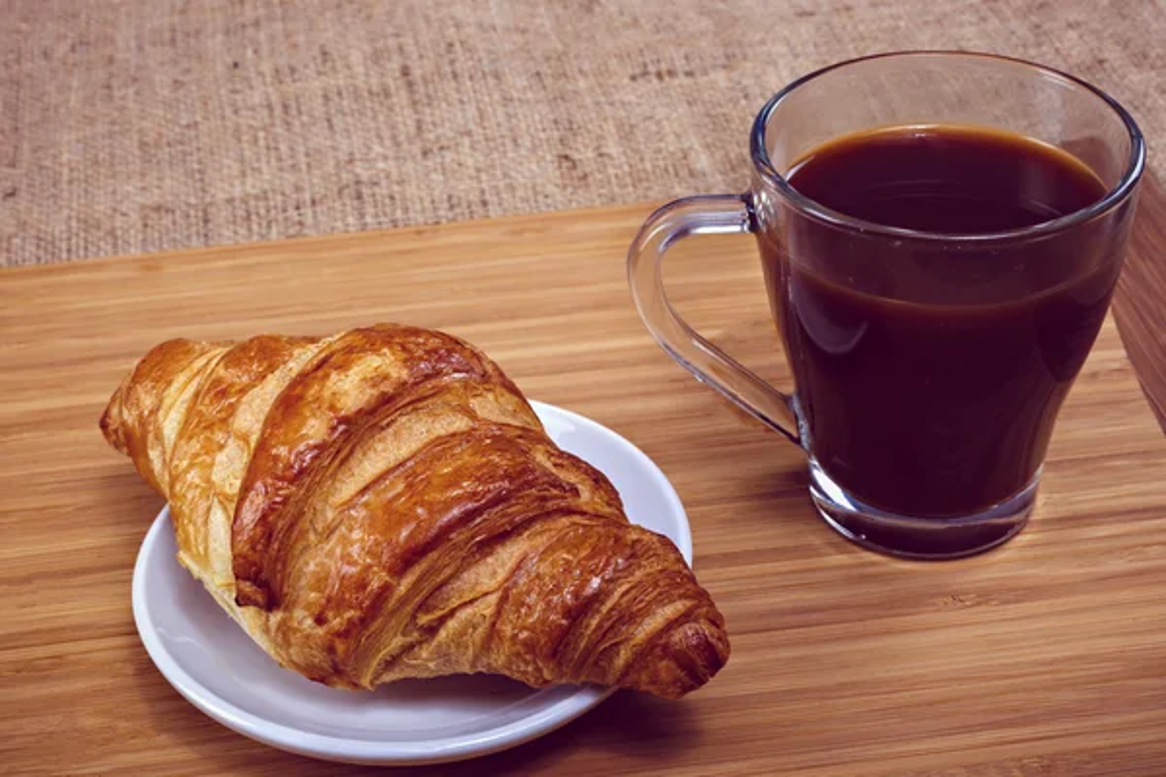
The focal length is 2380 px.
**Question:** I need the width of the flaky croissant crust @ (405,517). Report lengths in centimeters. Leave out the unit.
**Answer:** 7.7

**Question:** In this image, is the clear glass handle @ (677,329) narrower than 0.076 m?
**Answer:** yep

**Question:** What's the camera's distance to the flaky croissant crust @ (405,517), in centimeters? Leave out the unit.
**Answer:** 51.0

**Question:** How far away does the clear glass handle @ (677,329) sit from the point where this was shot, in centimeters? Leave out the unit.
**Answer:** 57.1

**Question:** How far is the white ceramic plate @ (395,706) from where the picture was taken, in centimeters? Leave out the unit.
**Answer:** 52.5

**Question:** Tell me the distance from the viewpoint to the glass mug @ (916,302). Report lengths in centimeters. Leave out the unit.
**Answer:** 52.0

